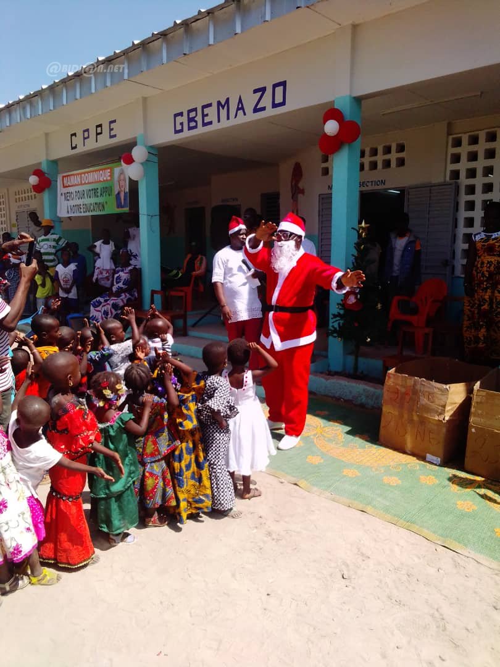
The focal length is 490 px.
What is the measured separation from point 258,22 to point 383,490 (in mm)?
4253

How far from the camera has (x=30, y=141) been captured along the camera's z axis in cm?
1005

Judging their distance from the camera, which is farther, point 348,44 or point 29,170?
point 29,170

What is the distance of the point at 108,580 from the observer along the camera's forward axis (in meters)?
2.45

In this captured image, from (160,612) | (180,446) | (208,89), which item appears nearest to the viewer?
(160,612)

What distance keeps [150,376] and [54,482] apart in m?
0.71

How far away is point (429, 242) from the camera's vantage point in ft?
21.5

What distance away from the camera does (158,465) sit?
284 centimetres

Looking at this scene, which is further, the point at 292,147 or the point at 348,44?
the point at 292,147

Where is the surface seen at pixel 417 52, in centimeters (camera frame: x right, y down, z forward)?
(151, -254, 447)

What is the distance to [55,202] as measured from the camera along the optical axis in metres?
9.91

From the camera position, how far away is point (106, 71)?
654 cm

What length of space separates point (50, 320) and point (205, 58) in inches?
152

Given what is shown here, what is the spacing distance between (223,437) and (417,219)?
485 centimetres

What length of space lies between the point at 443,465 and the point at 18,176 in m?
11.9

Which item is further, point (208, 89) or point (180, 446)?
point (208, 89)

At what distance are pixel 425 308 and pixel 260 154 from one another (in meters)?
4.33

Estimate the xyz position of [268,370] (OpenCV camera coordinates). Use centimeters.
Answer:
(13, 26, 341)

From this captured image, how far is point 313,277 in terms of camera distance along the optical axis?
12.7ft

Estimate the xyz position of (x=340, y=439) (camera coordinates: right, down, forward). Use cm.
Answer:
(76, 89, 416)

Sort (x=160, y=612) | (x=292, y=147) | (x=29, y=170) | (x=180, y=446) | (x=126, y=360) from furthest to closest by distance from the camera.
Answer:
1. (x=29, y=170)
2. (x=292, y=147)
3. (x=126, y=360)
4. (x=180, y=446)
5. (x=160, y=612)

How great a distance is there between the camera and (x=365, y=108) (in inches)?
229

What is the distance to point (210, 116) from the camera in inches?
253
